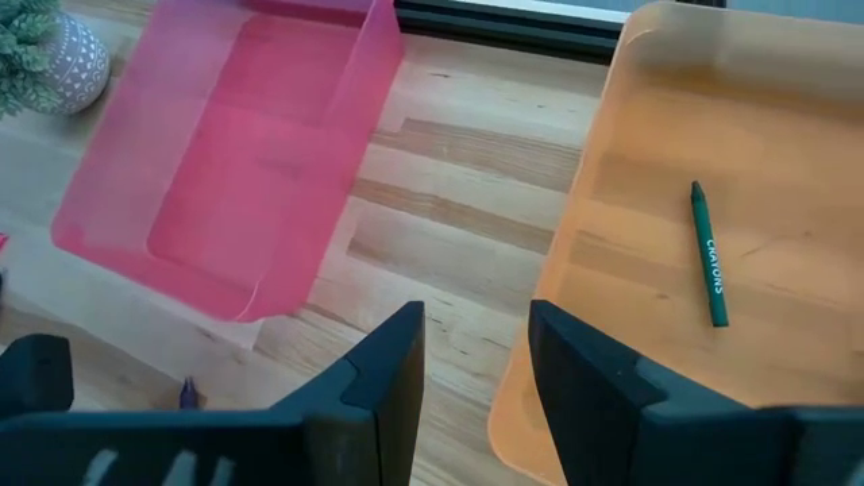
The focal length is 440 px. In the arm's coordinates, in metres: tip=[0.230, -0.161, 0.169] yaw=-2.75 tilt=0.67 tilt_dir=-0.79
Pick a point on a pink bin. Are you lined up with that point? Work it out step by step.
Pink bin: pixel (231, 149)
Where the gripper would land, going straight down: (538, 344)
Error right in the picture ≈ -0.244 m
Error up in the picture ≈ 0.161 m
Picture right, in the arm's axes = (cos(yaw), sin(yaw)) = (cos(-2.75), sin(-2.75)) = (-0.924, -0.382)
Picture up, in the arm's axes = (-sin(yaw), cos(yaw)) = (0.382, -0.924)
Move = error right · picture right + error up · picture up = -0.244 · (-0.924, -0.382) + 0.161 · (0.382, -0.924) = (0.287, -0.056) m
Goal = tip + move = (0.230, -0.161) + (0.287, -0.056) = (0.517, -0.217) m
Distance to move = √(0.287² + (-0.056)²) = 0.292 m
Lined up (within 0.02 m)? 0.292 ≥ 0.02, so no
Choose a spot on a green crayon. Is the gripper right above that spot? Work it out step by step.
Green crayon: pixel (709, 257)
Where the gripper would land, going straight down: (538, 344)
Error right in the picture ≈ 0.102 m
Error up in the picture ≈ 0.049 m
Picture right, in the arm's axes = (cos(yaw), sin(yaw)) = (cos(-2.75), sin(-2.75)) = (-0.924, -0.382)
Picture up, in the arm's axes = (-sin(yaw), cos(yaw)) = (0.382, -0.924)
Move = error right · picture right + error up · picture up = 0.102 · (-0.924, -0.382) + 0.049 · (0.382, -0.924) = (-0.076, -0.084) m
Goal = tip + move = (0.230, -0.161) + (-0.076, -0.084) = (0.154, -0.245) m
Distance to move = √((-0.076)² + (-0.084)²) = 0.113 m
Lined up (within 0.02 m)? 0.113 ≥ 0.02, so no
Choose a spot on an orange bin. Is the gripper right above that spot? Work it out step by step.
Orange bin: pixel (702, 161)
Where the gripper would land, going straight down: (538, 344)
Error right in the picture ≈ 0.108 m
Error up in the picture ≈ 0.112 m
Picture right, in the arm's axes = (cos(yaw), sin(yaw)) = (cos(-2.75), sin(-2.75)) = (-0.924, -0.382)
Picture up, in the arm's axes = (-sin(yaw), cos(yaw)) = (0.382, -0.924)
Move = error right · picture right + error up · picture up = 0.108 · (-0.924, -0.382) + 0.112 · (0.382, -0.924) = (-0.057, -0.145) m
Goal = tip + move = (0.230, -0.161) + (-0.057, -0.145) = (0.173, -0.306) m
Distance to move = √((-0.057)² + (-0.145)²) = 0.156 m
Lined up (within 0.02 m)? 0.156 ≥ 0.02, so no
